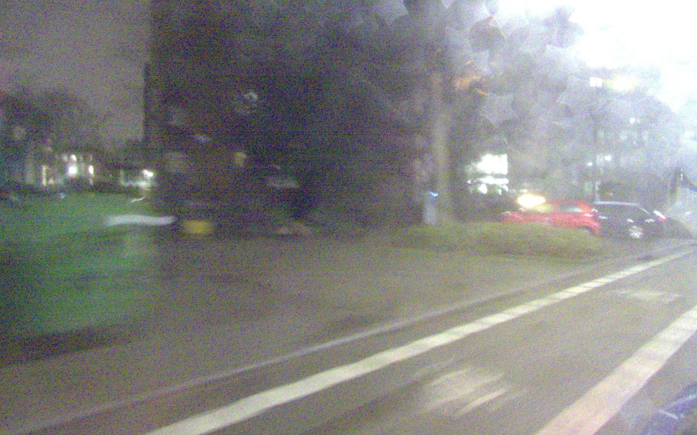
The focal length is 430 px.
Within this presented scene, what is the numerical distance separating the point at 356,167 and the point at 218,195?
377 inches

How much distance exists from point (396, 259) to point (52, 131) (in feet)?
248

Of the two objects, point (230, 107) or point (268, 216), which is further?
point (230, 107)

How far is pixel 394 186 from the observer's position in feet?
78.7

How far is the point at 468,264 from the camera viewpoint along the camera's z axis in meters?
9.91

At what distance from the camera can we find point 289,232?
51.9ft

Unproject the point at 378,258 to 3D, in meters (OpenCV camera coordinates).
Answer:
(0.71, 0.95, 10.28)

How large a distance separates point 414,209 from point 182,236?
1142 centimetres

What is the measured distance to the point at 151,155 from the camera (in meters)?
35.4

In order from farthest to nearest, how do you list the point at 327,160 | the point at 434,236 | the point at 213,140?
1. the point at 213,140
2. the point at 327,160
3. the point at 434,236

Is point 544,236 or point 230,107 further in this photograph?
point 230,107

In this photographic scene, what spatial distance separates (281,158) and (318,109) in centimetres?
234

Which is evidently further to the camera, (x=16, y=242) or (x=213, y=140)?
(x=213, y=140)

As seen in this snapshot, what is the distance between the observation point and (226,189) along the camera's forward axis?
21.4m

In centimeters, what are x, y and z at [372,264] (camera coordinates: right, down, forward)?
(51, 100, 943)

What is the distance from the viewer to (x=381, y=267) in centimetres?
897

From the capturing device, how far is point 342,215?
16.3 metres

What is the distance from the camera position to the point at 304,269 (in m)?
8.72

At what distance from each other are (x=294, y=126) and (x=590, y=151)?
185ft

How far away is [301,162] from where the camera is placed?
15.6 m

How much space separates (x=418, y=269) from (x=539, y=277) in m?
2.31

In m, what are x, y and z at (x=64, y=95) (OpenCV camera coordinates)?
(-46.48, -19.17, 67.14)

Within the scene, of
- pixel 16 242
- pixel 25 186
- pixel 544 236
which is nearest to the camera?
pixel 16 242
